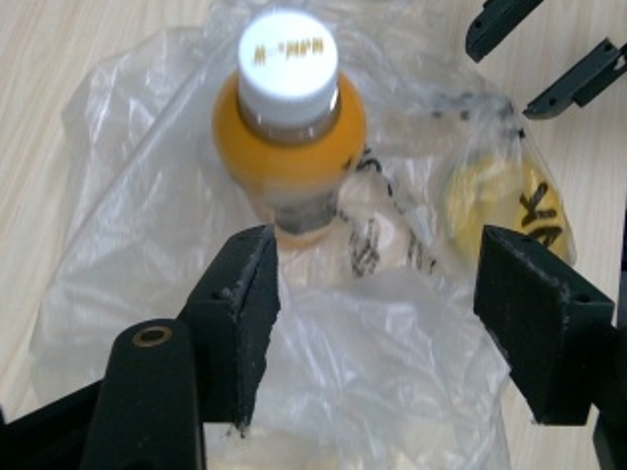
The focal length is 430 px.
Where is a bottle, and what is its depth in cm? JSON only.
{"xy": [289, 122], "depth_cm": 13.4}
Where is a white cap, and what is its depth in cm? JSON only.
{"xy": [285, 46], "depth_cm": 12.4}
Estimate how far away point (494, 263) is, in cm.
9.4
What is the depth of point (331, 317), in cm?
19.9
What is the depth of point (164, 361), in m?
0.06
